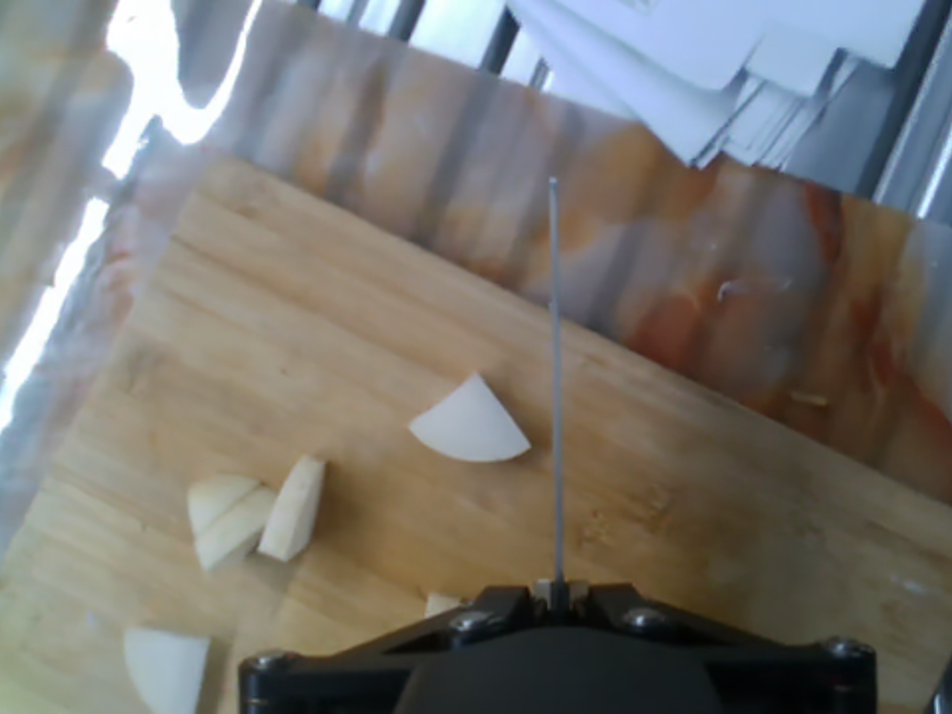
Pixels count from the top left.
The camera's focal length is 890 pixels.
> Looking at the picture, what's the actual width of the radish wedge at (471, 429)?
My estimate is 27 millimeters.
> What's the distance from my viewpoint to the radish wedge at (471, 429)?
Its depth is about 332 millimeters.
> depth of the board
Somewhere near 341 millimeters.
